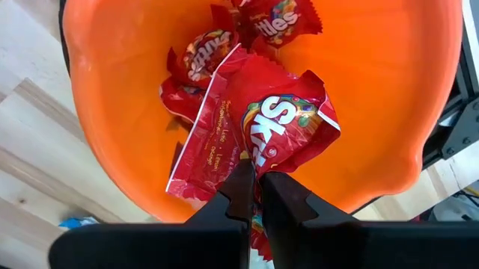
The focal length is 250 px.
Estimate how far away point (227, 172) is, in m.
0.117
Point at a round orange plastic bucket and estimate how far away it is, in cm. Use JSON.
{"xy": [383, 55], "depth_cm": 13.2}
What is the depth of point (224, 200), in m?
0.070
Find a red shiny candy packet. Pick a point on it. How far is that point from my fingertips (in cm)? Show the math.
Where the fingertips would meet: at (262, 174), depth ~ 10.9 cm
Red shiny candy packet: at (283, 19), depth ~ 16.3 cm
Ahead = object depth - fingertip depth = 16.3 - 10.9 = 5.4 cm
Right of the fingertips ~ 1.9 cm
Down from the fingertips ~ -9.5 cm
Distance = sqrt(ahead**2 + right**2 + down**2) = sqrt(5.4**2 + 1.9**2 + (-9.5)**2) = 11.1 cm
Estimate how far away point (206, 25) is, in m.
0.200
